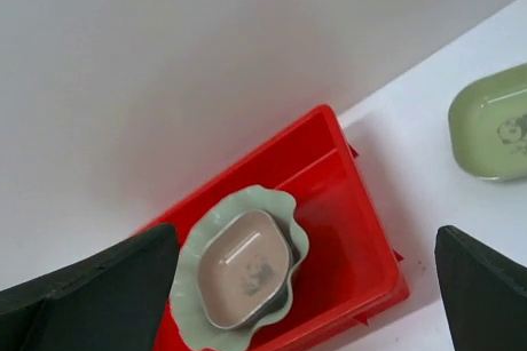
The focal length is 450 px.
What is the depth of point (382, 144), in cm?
63.1
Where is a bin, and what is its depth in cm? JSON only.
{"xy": [346, 239], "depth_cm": 58.5}
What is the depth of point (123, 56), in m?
0.534
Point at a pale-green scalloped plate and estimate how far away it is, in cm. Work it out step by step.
Pixel: (199, 312)
Edges: (214, 350), (263, 188)
Apparent span = sqrt((263 - 214)^2 + (350 - 188)^2) = 169 px
Physical span ≈ 21.5 cm
Distance from the camera = focal length * physical span / apparent span = 450 * 21.5 / 169 = 57.2 cm
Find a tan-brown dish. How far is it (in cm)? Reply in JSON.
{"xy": [241, 268], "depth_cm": 63.1}
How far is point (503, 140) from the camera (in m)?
0.532
